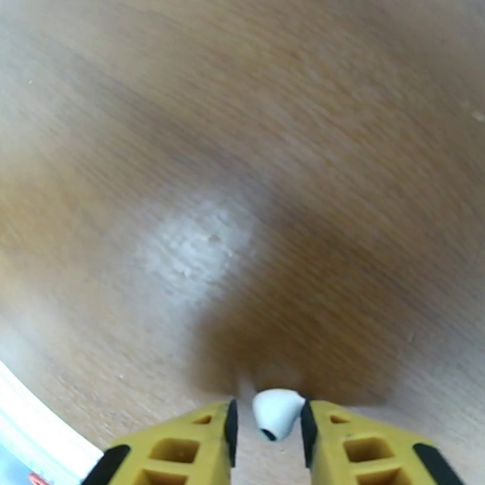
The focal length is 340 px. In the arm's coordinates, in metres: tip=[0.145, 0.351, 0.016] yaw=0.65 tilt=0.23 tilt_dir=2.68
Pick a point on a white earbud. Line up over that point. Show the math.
White earbud: at (275, 406)
Going straight down, the gripper lands at: (284, 411)
Gap right in the image ≈ -0.003 m
Gap up in the image ≈ 0.003 m
Image right, in the arm's axes = (cos(yaw), sin(yaw)) = (cos(0.65), sin(0.65)) = (0.796, 0.605)
Image up, in the arm's axes = (-sin(yaw), cos(yaw)) = (-0.605, 0.796)
Move = gap right × image right + gap up × image up = -0.003 × (0.796, 0.605) + 0.003 × (-0.605, 0.796) = (-0.004, 0.001) m
Target = tip + move = (0.145, 0.351) + (-0.004, 0.001) = (0.141, 0.352) m
Distance to move = √((-0.004)² + 0.001²) = 0.004 m
Lined up before moving (within 0.02 m)? 0.004 < 0.02, so yes
